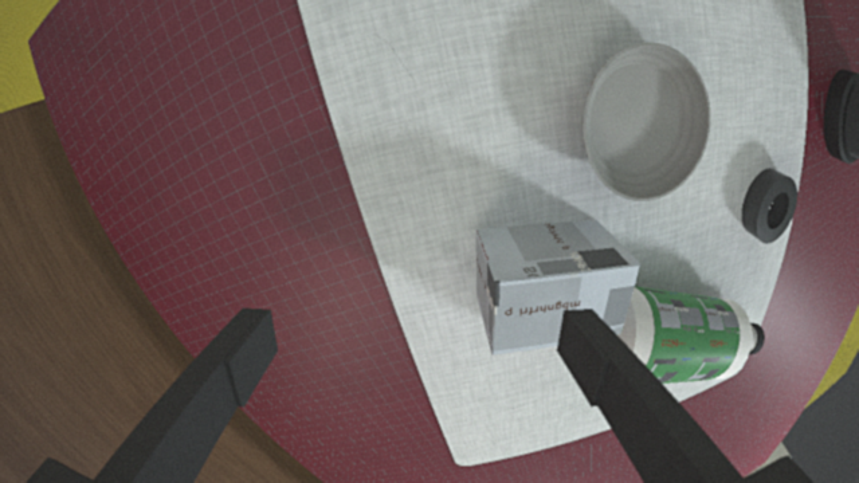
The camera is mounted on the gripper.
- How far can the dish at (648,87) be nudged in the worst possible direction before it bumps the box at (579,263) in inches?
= 1
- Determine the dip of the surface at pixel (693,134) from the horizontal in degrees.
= 56
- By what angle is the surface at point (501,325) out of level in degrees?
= 2
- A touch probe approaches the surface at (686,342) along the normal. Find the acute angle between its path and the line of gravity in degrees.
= 34
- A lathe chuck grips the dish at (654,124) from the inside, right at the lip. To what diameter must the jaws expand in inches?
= 3
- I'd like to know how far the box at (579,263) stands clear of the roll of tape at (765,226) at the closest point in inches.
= 6
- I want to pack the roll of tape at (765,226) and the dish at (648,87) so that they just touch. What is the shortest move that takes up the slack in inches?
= 3
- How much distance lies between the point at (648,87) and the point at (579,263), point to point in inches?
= 4
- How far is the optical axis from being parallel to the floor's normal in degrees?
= 28
